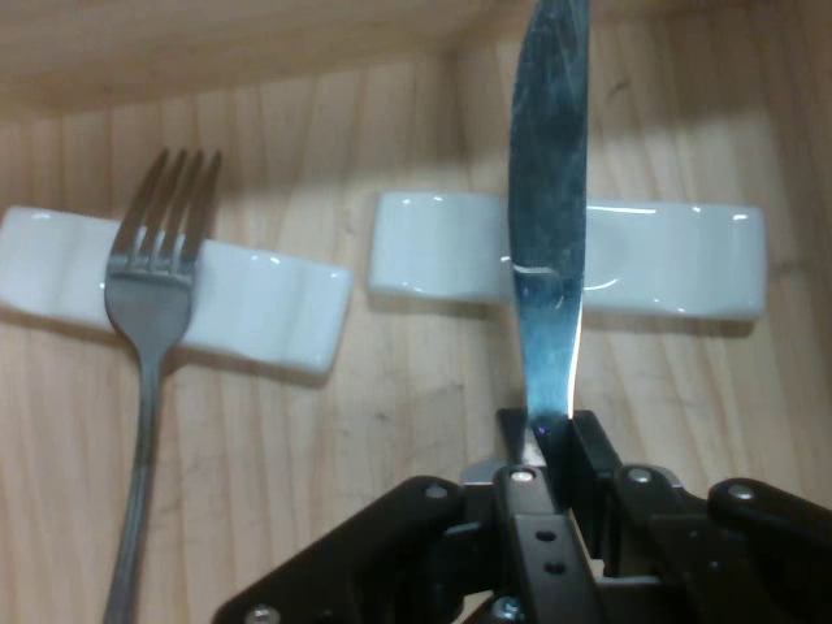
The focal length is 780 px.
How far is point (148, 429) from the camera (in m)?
0.239
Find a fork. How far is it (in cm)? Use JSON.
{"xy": [144, 324], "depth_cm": 23.8}
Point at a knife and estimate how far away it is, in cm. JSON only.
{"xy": [545, 221], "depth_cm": 18.3}
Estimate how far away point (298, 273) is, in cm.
23.8
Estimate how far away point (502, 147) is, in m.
0.246
